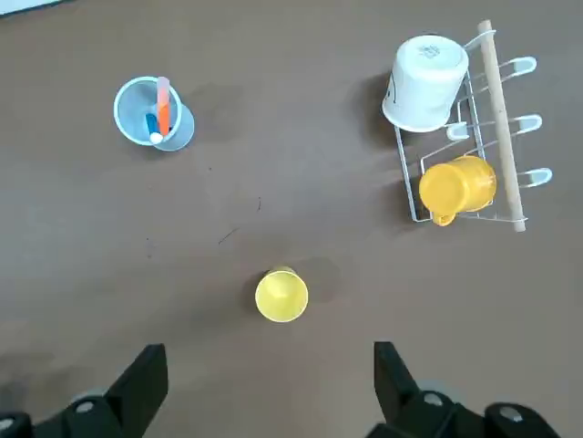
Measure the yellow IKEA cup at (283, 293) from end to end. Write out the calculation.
True size ≈ 8.2 cm
Endpoints: (262, 315), (300, 277)
Apparent size = sqrt((300 - 262)^2 + (315 - 277)^2) = 54 px
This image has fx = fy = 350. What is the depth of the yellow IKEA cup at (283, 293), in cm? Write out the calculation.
Distance from the camera = focal length * true size / apparent size = 350 * 8.2 / 54 = 53.1 cm
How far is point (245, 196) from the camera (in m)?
0.578
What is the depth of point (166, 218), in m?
0.578
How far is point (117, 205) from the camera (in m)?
0.574
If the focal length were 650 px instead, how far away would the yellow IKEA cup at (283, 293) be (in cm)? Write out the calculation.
Distance from the camera = focal length * true size / apparent size = 650 * 8.2 / 54 = 98.7 cm
